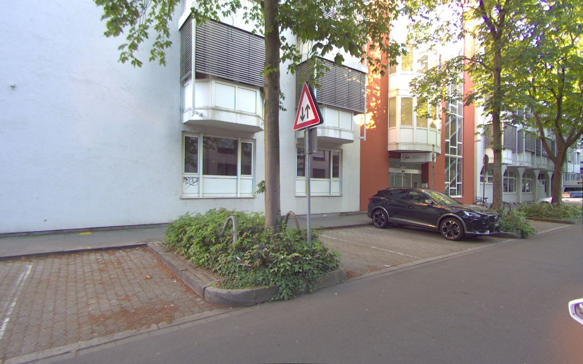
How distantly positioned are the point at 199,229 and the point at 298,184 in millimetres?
7622

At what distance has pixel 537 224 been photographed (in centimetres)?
1258

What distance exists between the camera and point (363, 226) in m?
11.0

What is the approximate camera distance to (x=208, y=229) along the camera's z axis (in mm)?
5350

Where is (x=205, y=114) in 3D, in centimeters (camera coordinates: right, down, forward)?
(-270, -203, 909)

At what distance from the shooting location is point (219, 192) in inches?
420

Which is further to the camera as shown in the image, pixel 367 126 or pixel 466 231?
pixel 367 126

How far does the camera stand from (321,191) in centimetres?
1359

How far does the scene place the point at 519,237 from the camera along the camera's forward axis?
30.5 ft

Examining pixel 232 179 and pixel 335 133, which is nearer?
pixel 232 179

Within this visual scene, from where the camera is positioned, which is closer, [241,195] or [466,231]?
[466,231]

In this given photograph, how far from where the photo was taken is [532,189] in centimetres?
3148

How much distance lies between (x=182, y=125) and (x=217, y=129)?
1.18 metres

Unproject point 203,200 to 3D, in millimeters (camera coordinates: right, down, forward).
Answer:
(-3093, 537, 10227)

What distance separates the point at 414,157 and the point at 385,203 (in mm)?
7318

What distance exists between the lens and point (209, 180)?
1046cm

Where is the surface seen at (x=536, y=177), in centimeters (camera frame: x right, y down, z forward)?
(2686, -71, 3314)

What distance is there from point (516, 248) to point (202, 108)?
9.34 m

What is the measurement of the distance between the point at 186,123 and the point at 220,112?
1.36 m

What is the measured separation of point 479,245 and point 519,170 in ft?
88.9

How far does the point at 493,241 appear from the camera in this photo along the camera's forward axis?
873 centimetres

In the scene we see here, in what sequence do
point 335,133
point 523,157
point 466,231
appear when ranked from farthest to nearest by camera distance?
point 523,157 → point 335,133 → point 466,231

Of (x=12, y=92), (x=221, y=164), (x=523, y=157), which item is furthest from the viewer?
(x=523, y=157)
